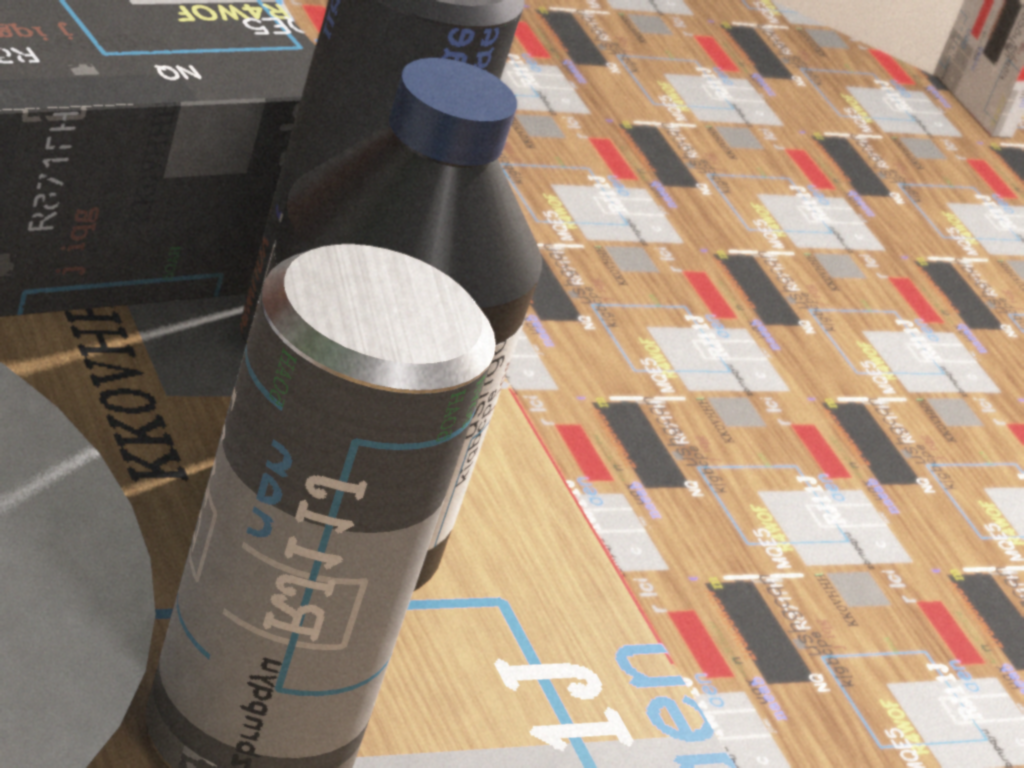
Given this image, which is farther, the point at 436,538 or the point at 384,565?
the point at 436,538

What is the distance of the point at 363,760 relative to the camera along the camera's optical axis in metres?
0.646

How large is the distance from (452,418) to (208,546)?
6.9 cm

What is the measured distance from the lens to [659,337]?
2.556m

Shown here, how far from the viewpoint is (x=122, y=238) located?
76.2cm

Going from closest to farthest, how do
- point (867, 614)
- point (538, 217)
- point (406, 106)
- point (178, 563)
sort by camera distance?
1. point (406, 106)
2. point (178, 563)
3. point (867, 614)
4. point (538, 217)

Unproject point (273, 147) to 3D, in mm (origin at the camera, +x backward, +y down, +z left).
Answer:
(-771, -71, 71)

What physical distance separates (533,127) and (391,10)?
84.82 inches

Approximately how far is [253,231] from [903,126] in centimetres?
241.2

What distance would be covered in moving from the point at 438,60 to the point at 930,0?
8.742ft

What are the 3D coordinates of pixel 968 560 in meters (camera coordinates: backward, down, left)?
(-2.388, 0.163, -0.422)

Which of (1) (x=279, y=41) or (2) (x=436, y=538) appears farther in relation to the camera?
(1) (x=279, y=41)

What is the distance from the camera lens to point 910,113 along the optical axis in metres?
3.157

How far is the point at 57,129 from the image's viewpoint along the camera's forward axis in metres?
0.724

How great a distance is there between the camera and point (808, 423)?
2.504 m

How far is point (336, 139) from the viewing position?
72.3 centimetres

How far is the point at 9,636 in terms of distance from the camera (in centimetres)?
63.1
